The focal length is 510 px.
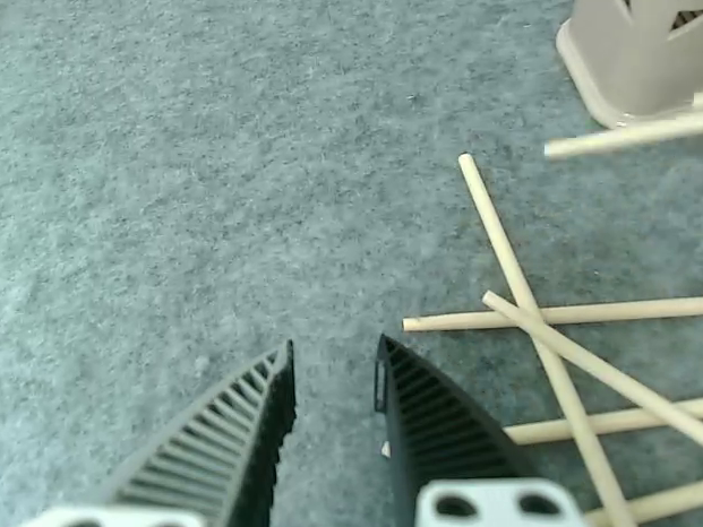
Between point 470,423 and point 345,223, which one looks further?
point 345,223

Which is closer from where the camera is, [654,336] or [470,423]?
[470,423]

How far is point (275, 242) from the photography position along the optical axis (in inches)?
6.88

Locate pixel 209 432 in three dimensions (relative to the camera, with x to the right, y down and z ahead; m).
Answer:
(-0.026, 0.032, 0.096)

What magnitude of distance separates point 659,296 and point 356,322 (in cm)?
9.0

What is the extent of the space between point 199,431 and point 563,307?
11.1 centimetres

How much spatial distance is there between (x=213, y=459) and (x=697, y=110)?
18.4 cm

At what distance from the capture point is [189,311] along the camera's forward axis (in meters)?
0.17

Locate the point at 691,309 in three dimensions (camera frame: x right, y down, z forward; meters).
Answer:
(0.097, 0.013, 0.151)

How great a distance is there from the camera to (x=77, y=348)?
0.17 m

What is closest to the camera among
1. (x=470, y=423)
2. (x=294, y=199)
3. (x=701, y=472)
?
(x=470, y=423)

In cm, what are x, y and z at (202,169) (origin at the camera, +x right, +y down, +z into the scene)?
(-5.5, -3.5, 18.8)

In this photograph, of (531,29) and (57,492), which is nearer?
(57,492)

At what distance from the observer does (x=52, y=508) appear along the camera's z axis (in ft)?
0.48

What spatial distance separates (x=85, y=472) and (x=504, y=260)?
0.14m

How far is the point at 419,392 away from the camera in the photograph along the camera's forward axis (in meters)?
0.11

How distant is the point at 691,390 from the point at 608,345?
2.4 centimetres

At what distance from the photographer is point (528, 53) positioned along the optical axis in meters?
0.19

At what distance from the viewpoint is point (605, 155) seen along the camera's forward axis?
175mm

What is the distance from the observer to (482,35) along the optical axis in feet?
0.66

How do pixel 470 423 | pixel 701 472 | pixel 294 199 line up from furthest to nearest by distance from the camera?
pixel 294 199 → pixel 701 472 → pixel 470 423

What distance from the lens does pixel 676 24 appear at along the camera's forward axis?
15.0 centimetres
